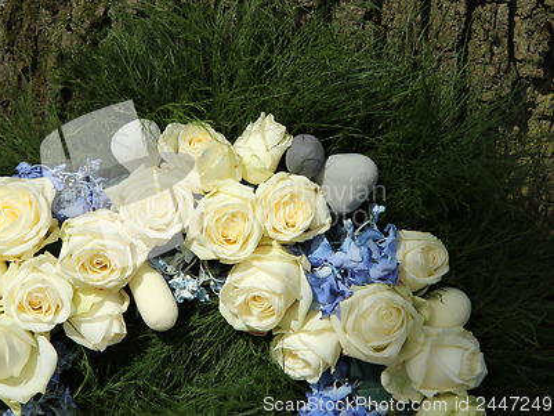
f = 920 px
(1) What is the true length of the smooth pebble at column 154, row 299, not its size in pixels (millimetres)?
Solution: 48
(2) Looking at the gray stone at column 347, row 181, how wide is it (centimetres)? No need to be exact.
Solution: 4
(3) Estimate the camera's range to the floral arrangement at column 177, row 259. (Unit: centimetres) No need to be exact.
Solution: 68
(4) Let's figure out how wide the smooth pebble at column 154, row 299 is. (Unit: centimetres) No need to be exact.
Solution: 3
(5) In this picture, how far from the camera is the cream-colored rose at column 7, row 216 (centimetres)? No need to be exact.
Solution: 66
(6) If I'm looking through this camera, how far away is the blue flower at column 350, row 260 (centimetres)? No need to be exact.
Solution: 66
